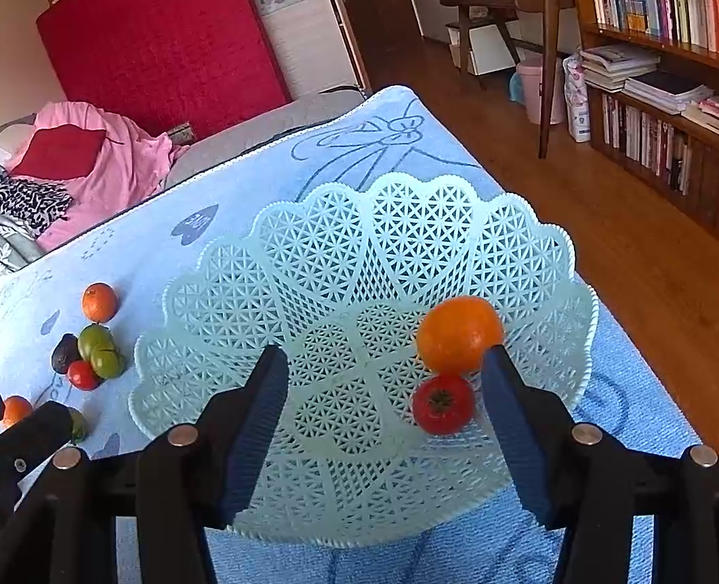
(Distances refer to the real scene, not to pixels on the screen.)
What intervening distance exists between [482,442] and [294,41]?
11.343ft

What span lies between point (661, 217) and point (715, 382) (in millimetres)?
696

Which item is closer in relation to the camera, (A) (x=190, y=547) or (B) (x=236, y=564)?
(A) (x=190, y=547)

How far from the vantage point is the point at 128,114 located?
2.73 meters

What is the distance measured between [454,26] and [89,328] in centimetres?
307.7

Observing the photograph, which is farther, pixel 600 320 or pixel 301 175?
pixel 301 175

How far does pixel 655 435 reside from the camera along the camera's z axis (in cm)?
14.4

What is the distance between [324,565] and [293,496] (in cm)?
3.7

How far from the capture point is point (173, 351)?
0.21m

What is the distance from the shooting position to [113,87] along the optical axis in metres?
2.60

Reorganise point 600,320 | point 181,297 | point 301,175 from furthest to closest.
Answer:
point 301,175
point 181,297
point 600,320

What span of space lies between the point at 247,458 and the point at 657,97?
1598mm

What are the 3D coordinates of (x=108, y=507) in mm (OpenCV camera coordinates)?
(-51, 45, 64)

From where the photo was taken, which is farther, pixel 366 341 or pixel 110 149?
pixel 110 149

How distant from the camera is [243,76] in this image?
271.5 cm

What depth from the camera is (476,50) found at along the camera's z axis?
2.38m

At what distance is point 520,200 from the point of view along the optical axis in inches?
8.02

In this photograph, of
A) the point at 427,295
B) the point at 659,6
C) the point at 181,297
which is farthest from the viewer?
the point at 659,6

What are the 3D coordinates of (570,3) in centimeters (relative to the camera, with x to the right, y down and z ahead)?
(86.4, -116.9, 124.6)

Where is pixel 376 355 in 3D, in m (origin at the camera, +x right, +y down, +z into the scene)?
(0.009, 0.035, 0.227)

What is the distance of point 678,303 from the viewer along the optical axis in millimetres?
917

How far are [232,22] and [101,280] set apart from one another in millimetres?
2868

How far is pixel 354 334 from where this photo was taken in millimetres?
242
